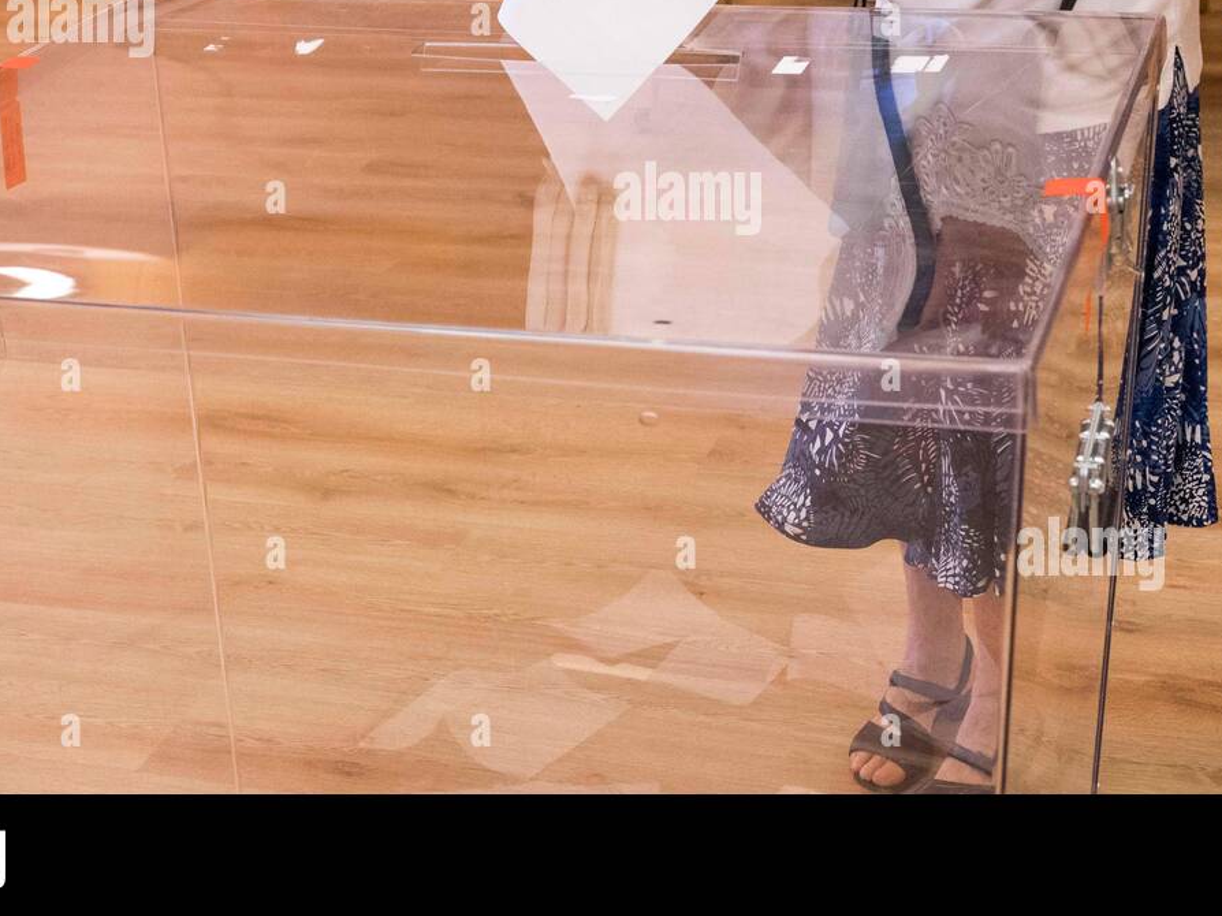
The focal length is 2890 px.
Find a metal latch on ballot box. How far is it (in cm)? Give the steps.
Position in the image: (1094, 477)
Opposite edges: (1090, 553), (1096, 399)
Apparent size = √((1096 - 1090)² + (553 - 399)²) = 154 px
Physical size ≈ 11.8 cm
Distance from the camera = focal length × physical size / apparent size = 2890 × 11.8 / 154 = 221.4 cm
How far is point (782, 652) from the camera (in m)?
2.554
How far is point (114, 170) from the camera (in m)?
2.736
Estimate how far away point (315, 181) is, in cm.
271.4
